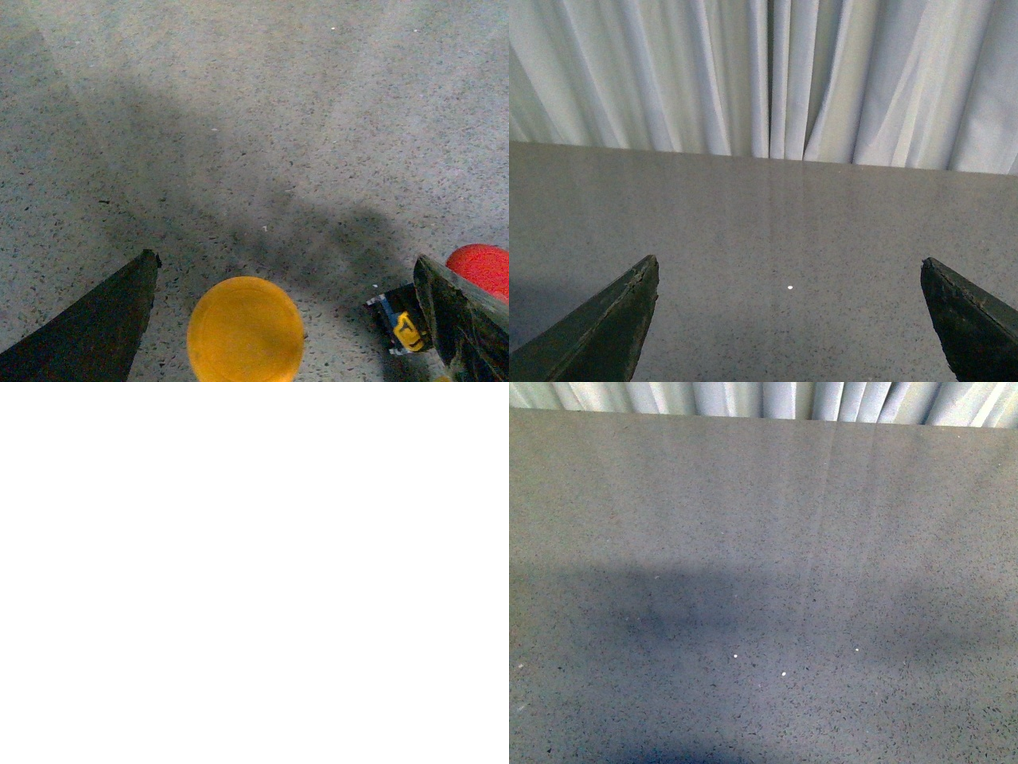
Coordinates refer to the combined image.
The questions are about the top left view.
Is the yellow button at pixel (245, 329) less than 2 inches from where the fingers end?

Yes.

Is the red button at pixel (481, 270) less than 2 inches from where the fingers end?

No.

